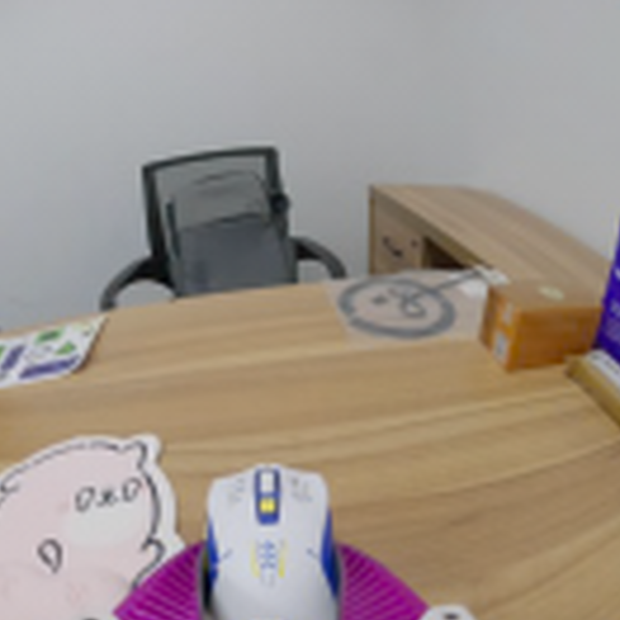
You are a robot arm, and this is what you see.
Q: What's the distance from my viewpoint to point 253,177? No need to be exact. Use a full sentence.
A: The depth at point 253,177 is 1.15 metres.
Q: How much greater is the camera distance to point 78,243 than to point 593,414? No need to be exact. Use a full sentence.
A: Depth-wise, point 78,243 exceeds point 593,414 by 1.15 metres.
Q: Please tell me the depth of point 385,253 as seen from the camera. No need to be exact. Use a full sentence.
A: From where the picture was taken, point 385,253 is about 1.27 metres away.
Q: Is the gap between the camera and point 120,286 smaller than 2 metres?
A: yes
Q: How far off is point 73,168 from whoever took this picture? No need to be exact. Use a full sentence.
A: As far as I can tell, point 73,168 is 1.37 metres from the camera.
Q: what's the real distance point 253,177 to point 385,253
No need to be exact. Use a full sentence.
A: The straight-line distance between point 253,177 and point 385,253 is 0.45 metres.
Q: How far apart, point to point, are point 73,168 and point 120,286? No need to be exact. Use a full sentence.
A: The real-world distance between point 73,168 and point 120,286 is approximately 0.75 metres.
